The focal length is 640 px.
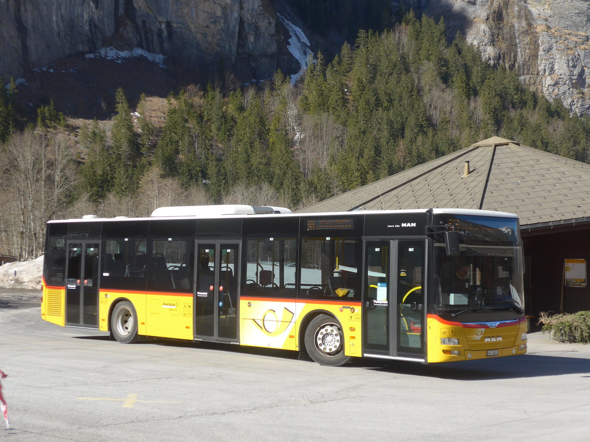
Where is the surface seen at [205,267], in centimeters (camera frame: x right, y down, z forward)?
(-194, 102, 1398)

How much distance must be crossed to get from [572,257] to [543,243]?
97 cm

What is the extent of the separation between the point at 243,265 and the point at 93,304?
16.3ft

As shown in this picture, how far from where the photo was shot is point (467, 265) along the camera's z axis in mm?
10781

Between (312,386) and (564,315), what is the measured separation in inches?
379

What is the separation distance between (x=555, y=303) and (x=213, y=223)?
1114 centimetres

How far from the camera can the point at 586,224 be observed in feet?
55.3

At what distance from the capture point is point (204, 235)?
14102mm

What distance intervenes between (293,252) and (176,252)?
336 centimetres

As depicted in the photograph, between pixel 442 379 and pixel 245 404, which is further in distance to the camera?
pixel 442 379

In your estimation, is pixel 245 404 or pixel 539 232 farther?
pixel 539 232

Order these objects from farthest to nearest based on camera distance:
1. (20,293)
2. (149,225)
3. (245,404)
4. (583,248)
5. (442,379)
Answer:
1. (20,293)
2. (583,248)
3. (149,225)
4. (442,379)
5. (245,404)

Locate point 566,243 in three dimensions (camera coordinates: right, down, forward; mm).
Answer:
(7950, 670, 18859)

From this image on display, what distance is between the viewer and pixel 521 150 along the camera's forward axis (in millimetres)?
23234

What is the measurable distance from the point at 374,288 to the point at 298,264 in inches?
69.2

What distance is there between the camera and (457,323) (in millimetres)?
10477

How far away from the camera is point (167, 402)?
27.8 feet

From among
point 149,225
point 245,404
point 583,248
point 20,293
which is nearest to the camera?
point 245,404

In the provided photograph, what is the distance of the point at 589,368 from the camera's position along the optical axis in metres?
12.3

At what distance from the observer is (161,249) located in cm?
1488

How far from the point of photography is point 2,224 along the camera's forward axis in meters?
62.0

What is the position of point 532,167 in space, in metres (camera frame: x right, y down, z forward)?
(7.89, -1.79, 21.39)

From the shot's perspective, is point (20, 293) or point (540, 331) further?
point (20, 293)
